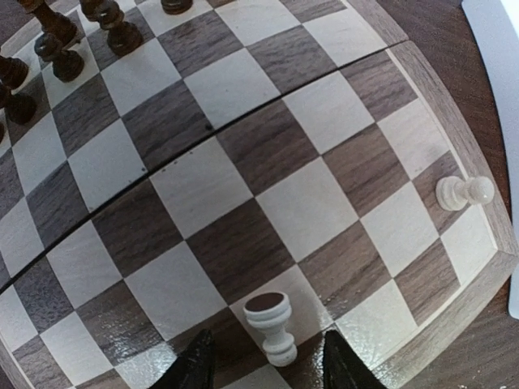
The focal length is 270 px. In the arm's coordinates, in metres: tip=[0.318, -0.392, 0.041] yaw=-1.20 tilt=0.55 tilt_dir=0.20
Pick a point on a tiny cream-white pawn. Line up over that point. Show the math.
Tiny cream-white pawn: at (268, 311)
Going straight down, the gripper lands at: (270, 344)
Error right in the image ≈ -0.002 m
Error up in the image ≈ 0.015 m
Image right, in the arm's axes = (cos(yaw), sin(yaw)) = (cos(-1.20), sin(-1.20)) = (0.362, -0.932)
Image up, in the arm's axes = (-sin(yaw), cos(yaw)) = (0.932, 0.362)
Move = error right × image right + error up × image up = -0.002 × (0.362, -0.932) + 0.015 × (0.932, 0.362) = (0.013, 0.007) m
Target = tip + move = (0.318, -0.392) + (0.013, 0.007) = (0.331, -0.385) m
Length of the move = √(0.013² + 0.007²) = 0.015 m
Lined up before the move (within 0.02 m)? 0.015 < 0.02, so yes
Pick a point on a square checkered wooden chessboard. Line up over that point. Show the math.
Square checkered wooden chessboard: at (300, 202)
Going straight down, the gripper lands at: (270, 344)
Error right in the image ≈ 0.010 m
Error up in the image ≈ 0.054 m
Image right, in the arm's axes = (cos(yaw), sin(yaw)) = (cos(-1.20), sin(-1.20)) = (0.362, -0.932)
Image up, in the arm's axes = (-sin(yaw), cos(yaw)) = (0.932, 0.362)
Move = error right × image right + error up × image up = 0.010 × (0.362, -0.932) + 0.054 × (0.932, 0.362) = (0.054, 0.010) m
Target = tip + move = (0.318, -0.392) + (0.054, 0.010) = (0.372, -0.382) m
Length of the move = √(0.054² + 0.010²) = 0.055 m
Lined up before the move (within 0.02 m)? 0.055 ≥ 0.02, so no
